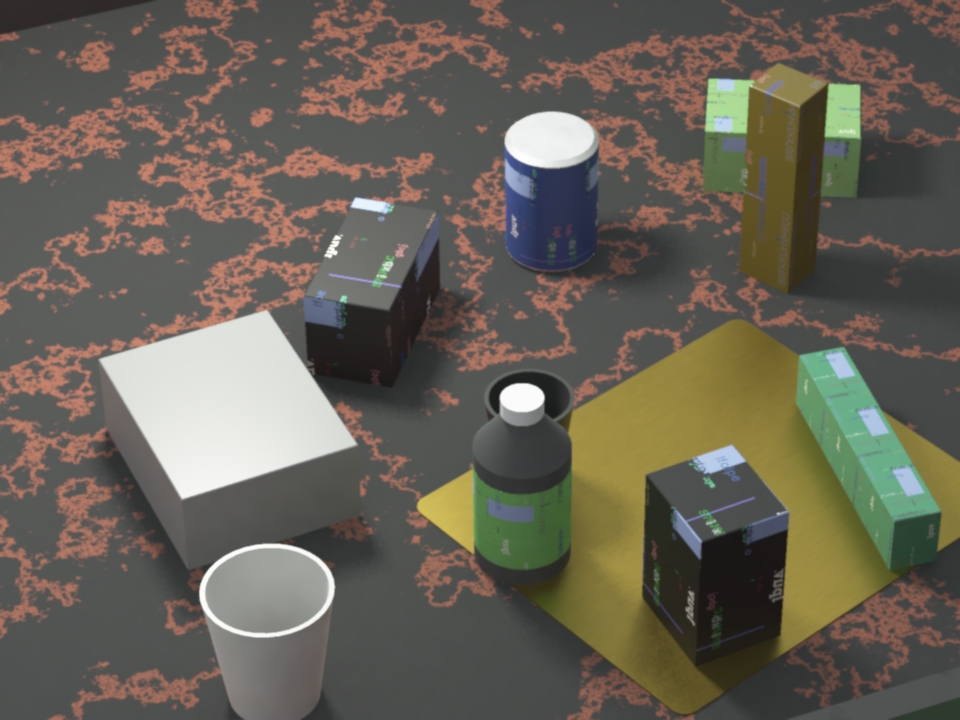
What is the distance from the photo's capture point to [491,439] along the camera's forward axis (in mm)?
2148

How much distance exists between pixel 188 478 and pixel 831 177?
651mm

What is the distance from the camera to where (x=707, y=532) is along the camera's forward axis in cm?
206.9

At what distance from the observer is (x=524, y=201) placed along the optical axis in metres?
2.444

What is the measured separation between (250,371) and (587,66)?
1.863 ft

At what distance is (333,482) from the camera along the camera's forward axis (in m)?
2.230

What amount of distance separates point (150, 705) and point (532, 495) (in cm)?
29.9

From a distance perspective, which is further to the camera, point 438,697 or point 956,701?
point 438,697

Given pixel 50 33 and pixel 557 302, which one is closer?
pixel 557 302

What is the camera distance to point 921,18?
2.765m

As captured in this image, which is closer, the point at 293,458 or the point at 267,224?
the point at 293,458

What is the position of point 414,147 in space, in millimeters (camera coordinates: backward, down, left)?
(-2620, -179, 55)

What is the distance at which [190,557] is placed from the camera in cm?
221.1

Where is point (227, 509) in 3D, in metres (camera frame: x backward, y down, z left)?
(-2.200, 0.106, 0.179)

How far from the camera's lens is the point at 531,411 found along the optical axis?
2.127m

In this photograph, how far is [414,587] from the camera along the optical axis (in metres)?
2.203

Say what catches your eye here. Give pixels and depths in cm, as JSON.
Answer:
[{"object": "box", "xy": [714, 554], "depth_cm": 207.5}, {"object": "bottle", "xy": [522, 491], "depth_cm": 214.6}]

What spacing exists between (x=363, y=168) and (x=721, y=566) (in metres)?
0.647
